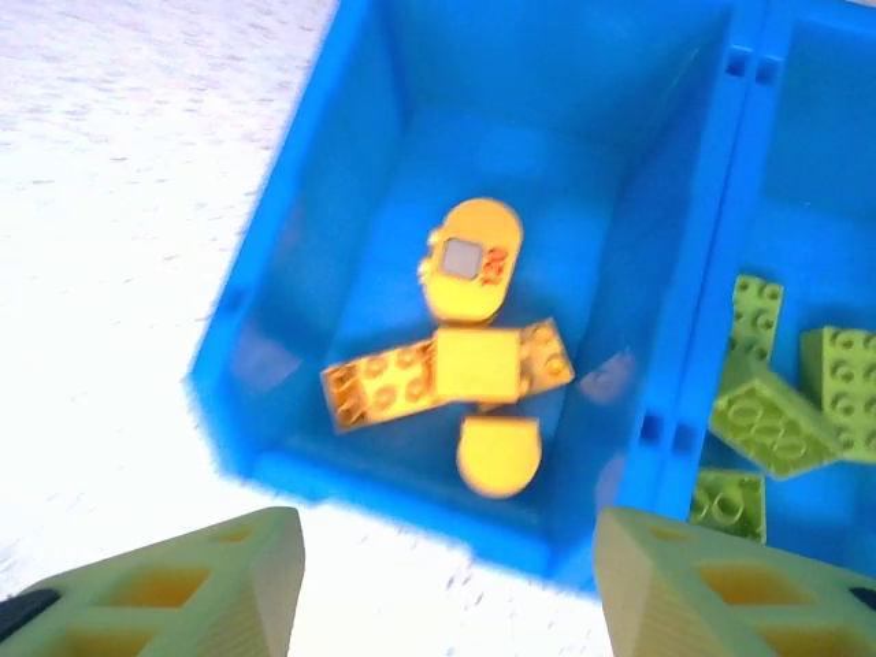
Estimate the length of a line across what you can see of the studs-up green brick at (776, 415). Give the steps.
Real span ≈ 3.7 cm
Edge pixels: (746, 456), (795, 391)
Apparent span = √((795 − 746)² + (456 − 391)²) = 81 px
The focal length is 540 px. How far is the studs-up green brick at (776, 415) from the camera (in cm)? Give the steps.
Distance from the camera = focal length × real span / apparent span = 540 × 3.7 / 81 = 24.7 cm
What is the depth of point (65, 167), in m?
0.31
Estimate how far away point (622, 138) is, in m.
0.29
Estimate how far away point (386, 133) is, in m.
0.27
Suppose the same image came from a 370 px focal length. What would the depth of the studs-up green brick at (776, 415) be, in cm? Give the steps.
Distance from the camera = focal length × real span / apparent span = 370 × 3.7 / 81 = 16.9 cm
